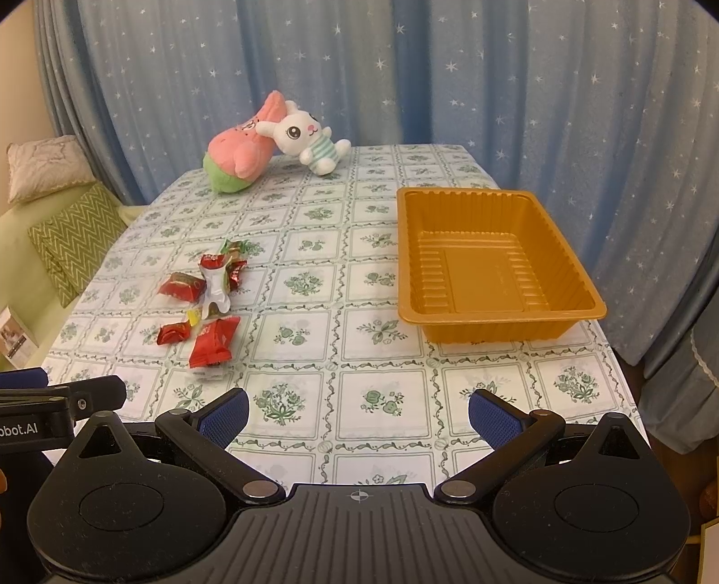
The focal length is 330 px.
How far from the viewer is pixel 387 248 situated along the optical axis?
0.472 meters

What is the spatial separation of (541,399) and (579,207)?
76.9 centimetres

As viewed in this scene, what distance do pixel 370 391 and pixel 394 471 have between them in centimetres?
8.2

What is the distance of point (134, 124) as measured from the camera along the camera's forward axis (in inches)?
40.45

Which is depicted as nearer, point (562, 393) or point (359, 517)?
point (359, 517)

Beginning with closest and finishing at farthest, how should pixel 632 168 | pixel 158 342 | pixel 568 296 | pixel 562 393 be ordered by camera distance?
1. pixel 562 393
2. pixel 568 296
3. pixel 158 342
4. pixel 632 168

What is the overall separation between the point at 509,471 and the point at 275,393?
28.4 centimetres

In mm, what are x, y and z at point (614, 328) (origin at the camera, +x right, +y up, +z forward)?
(1023, -130, 1073)

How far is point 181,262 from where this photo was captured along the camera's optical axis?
0.499m

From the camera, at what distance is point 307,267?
1.495 ft

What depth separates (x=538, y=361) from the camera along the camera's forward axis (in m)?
0.310

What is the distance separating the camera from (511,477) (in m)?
0.059

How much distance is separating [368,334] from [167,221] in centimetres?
51.6

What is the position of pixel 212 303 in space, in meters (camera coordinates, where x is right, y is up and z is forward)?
(-0.174, -0.012, 0.374)

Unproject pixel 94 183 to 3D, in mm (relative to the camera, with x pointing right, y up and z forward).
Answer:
(-1127, 485, 1064)

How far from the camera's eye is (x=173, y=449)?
0.070 m

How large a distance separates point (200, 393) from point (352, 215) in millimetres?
356

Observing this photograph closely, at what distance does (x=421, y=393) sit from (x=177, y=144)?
1.226 meters

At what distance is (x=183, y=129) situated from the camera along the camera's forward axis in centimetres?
98.8

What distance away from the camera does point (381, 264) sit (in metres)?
0.447

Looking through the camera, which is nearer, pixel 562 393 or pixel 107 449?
pixel 107 449

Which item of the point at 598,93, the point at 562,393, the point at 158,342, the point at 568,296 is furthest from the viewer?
the point at 598,93
